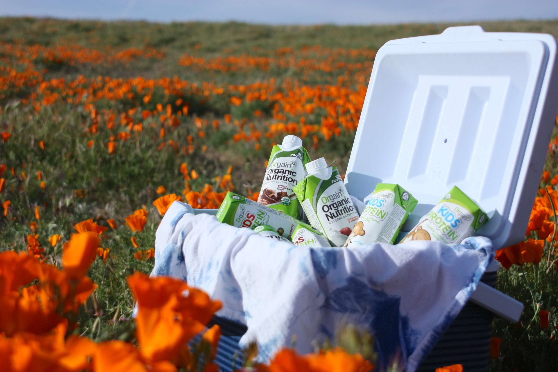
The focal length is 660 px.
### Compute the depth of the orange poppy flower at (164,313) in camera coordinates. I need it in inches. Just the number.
19.5

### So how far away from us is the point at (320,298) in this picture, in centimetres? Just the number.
74.6

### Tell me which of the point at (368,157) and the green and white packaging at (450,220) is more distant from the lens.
point at (368,157)

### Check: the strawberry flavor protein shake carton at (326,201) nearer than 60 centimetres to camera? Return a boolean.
false

